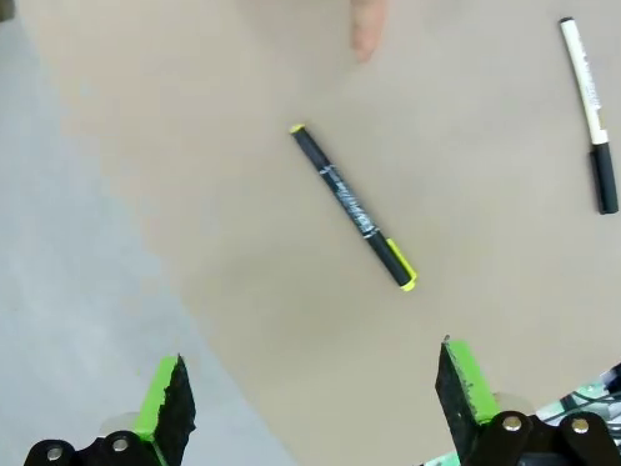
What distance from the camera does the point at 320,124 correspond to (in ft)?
0.962

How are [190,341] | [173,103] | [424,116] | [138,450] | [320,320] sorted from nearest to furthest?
[138,450] → [424,116] → [173,103] → [320,320] → [190,341]

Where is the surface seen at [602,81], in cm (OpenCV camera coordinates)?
(20.5, -10.3, 25.7)

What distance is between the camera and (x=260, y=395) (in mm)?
351

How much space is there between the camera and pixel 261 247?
1.047ft

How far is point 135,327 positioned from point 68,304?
0.281m

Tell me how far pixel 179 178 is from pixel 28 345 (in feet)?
5.374

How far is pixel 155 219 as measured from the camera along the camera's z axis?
0.327 metres

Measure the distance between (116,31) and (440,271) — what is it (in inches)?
11.63

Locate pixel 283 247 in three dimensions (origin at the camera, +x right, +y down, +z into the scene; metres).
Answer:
(-0.019, 0.011, 0.317)

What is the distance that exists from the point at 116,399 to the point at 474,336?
1.540 meters

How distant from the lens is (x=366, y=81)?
0.282 meters

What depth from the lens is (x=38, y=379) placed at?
1545 millimetres

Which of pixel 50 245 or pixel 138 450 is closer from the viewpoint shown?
pixel 138 450

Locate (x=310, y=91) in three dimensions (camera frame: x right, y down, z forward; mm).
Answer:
(0, -93, 289)

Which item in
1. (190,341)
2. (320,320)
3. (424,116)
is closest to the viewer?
(424,116)

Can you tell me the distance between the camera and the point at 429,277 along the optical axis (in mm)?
308

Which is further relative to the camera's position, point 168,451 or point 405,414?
point 405,414

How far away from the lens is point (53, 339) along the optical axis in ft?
4.817

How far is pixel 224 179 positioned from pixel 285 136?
0.173 feet

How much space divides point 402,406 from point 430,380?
3.2 cm

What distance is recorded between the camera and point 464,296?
1.010 ft
